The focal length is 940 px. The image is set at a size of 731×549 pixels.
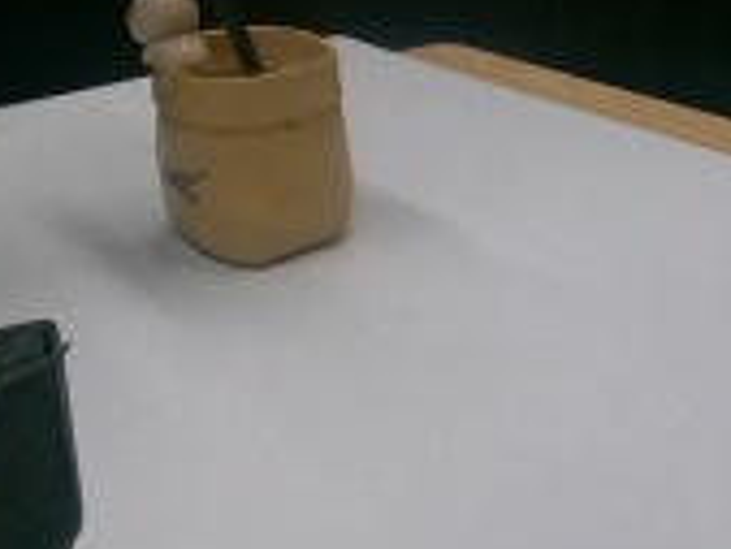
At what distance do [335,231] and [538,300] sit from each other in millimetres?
94

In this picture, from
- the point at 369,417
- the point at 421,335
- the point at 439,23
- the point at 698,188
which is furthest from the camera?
the point at 439,23

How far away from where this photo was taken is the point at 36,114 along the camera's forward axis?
571 mm

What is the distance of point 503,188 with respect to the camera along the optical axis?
433 mm

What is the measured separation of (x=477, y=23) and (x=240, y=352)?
1.251m

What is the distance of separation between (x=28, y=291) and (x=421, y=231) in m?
0.156

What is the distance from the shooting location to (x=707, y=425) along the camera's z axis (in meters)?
0.265

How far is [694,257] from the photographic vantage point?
35.9cm

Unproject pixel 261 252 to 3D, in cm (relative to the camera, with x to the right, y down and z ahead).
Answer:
(-3.9, -0.8, 36.8)

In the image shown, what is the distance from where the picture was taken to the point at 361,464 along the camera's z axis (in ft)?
0.853

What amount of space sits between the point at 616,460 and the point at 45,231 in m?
0.272

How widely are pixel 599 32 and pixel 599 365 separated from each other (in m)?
1.387

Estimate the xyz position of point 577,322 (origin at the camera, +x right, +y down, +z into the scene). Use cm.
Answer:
(7.4, 1.7, 32.2)

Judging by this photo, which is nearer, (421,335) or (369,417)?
(369,417)

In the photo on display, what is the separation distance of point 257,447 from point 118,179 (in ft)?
0.775

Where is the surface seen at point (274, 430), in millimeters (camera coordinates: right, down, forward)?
(-26, 46, 278)

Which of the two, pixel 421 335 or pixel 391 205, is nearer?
pixel 421 335

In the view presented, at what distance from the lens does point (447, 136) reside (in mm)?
503

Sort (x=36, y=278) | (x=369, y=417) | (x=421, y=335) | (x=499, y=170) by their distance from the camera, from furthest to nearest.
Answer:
(x=499, y=170) > (x=36, y=278) > (x=421, y=335) > (x=369, y=417)

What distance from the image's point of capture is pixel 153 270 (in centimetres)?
37.7

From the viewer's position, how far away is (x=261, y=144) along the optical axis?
353mm

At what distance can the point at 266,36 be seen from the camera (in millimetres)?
398

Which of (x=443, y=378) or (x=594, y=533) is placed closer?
(x=594, y=533)
